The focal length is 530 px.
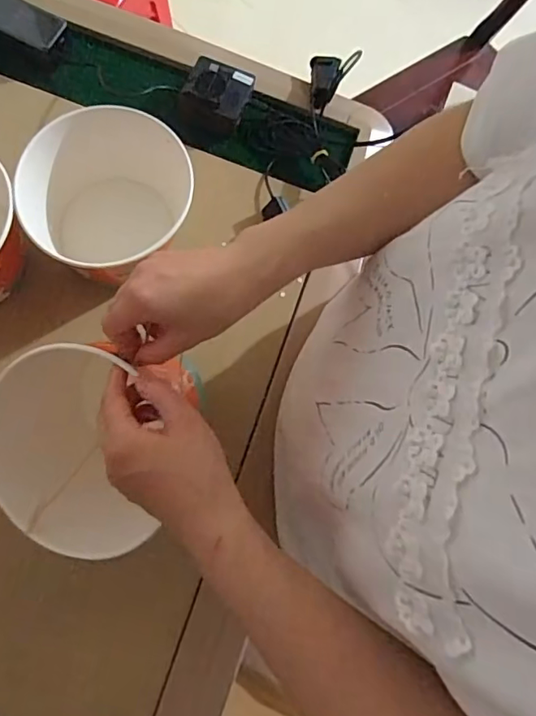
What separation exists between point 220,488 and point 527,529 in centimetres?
17.2

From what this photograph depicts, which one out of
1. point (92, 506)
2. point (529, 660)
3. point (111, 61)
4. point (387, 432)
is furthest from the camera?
point (111, 61)

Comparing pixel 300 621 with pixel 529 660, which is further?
pixel 300 621

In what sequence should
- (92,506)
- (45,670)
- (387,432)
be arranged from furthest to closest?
(45,670) → (92,506) → (387,432)

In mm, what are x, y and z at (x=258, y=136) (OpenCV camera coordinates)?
(-12, -277, 620)

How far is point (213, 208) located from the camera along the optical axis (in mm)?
606

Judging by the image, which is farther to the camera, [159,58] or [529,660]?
[159,58]

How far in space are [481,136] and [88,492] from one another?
38.8cm

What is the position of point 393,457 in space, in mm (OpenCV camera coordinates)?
(59, 44, 290)

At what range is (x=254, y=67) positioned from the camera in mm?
646

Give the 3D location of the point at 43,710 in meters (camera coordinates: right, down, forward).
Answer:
(-0.204, 0.301, 0.523)

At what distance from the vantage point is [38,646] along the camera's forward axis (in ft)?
1.730

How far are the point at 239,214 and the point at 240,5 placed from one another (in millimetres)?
1542

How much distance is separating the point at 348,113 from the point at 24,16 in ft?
1.412

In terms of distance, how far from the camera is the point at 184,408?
35.6 cm

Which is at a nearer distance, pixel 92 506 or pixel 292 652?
pixel 292 652

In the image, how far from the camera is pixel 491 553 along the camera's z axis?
23.0cm

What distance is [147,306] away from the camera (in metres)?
0.347

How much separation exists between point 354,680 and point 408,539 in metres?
0.109

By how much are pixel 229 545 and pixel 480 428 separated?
0.533 ft

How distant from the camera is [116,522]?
16.93 inches

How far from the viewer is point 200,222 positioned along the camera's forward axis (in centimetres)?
60.0

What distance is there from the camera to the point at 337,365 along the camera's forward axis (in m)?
0.407
